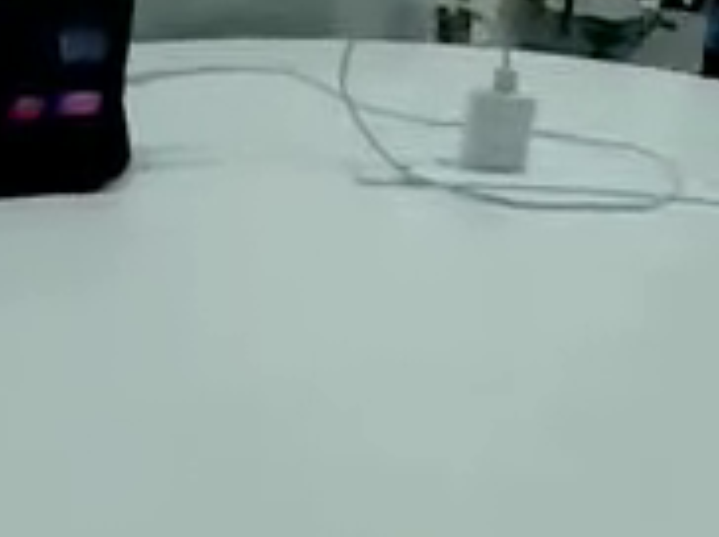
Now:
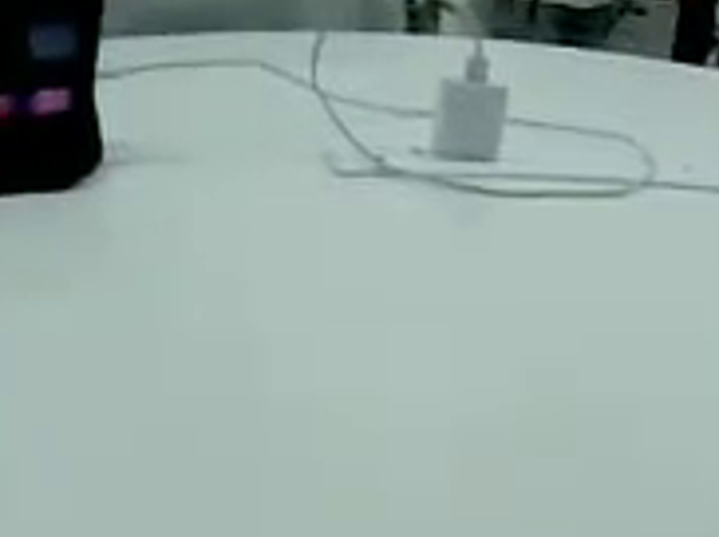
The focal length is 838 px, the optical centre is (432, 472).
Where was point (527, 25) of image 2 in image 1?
[558, 37]
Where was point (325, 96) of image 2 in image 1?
[354, 105]
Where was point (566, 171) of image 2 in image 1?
[592, 185]
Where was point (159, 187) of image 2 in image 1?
[187, 191]
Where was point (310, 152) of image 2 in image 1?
[337, 160]
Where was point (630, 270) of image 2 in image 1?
[652, 285]
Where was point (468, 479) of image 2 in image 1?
[483, 490]
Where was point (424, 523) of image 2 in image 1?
[439, 532]
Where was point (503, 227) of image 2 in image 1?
[528, 239]
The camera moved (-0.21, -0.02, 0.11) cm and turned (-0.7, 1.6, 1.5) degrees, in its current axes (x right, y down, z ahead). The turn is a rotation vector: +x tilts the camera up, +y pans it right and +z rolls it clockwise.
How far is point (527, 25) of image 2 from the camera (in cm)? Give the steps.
Match in image 1: (558, 37)
Lens distortion: too large to triangulate
Depth ≈ 242.8 cm
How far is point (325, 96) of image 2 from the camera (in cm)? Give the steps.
Match in image 1: (354, 105)
Lens distortion: too large to triangulate
Depth ≈ 65.8 cm
